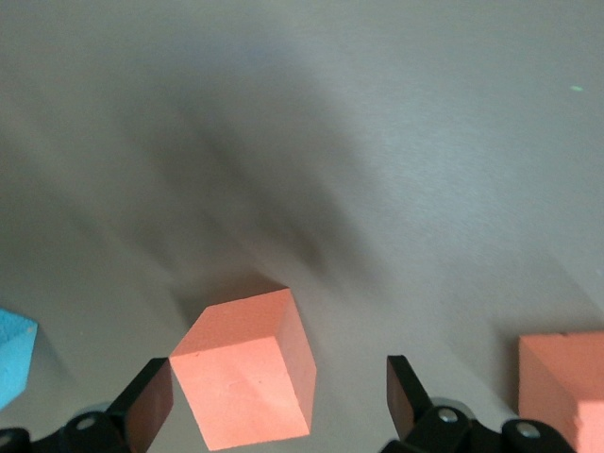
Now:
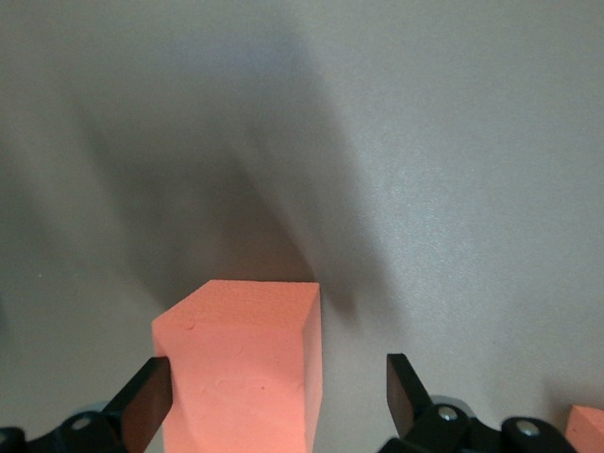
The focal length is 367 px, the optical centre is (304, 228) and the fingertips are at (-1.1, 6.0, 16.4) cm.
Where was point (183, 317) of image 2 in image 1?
[190, 347]
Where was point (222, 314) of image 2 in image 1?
[218, 337]
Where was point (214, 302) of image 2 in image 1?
[211, 328]
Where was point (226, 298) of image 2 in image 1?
[219, 322]
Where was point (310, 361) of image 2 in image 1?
[292, 351]
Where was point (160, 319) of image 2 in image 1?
[174, 353]
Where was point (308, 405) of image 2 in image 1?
[297, 384]
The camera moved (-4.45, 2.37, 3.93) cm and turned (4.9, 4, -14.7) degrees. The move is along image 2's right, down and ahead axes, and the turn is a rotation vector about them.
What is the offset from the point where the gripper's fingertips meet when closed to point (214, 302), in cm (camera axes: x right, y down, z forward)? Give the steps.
In image 1: (211, 328)
Lens distortion: small
Without the rotation = (211, 328) rotated by (-4.9, -4, 14.7) degrees = (153, 333)
Shift in x = 153 − 214 = -61 px
Pixels from centre = 153 − 304 = -151 px
Depth = (focal length × move right − pixels from centre × move ahead) ÷ shift = (367 × (-4.45) − (-151) × 3.93) ÷ (-61) = (-1633.15 − (-593.43)) ÷ (-61) = -1039.72 ÷ (-61) = 17.0 cm
Right of the camera = (x − centre x) × depth ÷ focal length = (214 − 304) × 17.0 ÷ 367 = -4.2 cm
Down from the camera = (y − centre y) × depth ÷ focal length = (302 − 228) × 17.0 ÷ 367 = 3.4 cm
From the fingertips = (right, down, depth) − fingertips = (-4.2, 3.4, 17.0) − (-1.1, 6.0, 16.4) = (-3.1, -2.6, 0.6) cm
Between the fingers? no
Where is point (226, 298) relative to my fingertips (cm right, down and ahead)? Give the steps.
In image 1: (219, 322)
Lens distortion: small
Without the rotation = (219, 322) rotated by (-4.9, -4, 14.7) degrees = (163, 329)
Shift in x = 163 − 226 = -63 px
Pixels from centre = 163 − 304 = -141 px
Depth = (focal length × move right − pixels from centre × move ahead) ÷ shift = (367 × (-4.45) − (-141) × 3.93) ÷ (-63) = (-1633.15 − (-554.13)) ÷ (-63) = -1079.02 ÷ (-63) = 17.1 cm
Right of the camera = (x − centre x) × depth ÷ focal length = (226 − 304) × 17.1 ÷ 367 = -3.6 cm
Down from the camera = (y − centre y) × depth ÷ focal length = (298 − 228) × 17.1 ÷ 367 = 3.3 cm
From the fingertips = (right, down, depth) − fingertips = (-3.6, 3.3, 17.1) − (-1.1, 6.0, 16.4) = (-2.5, -2.7, 0.7) cm
Between the fingers? no
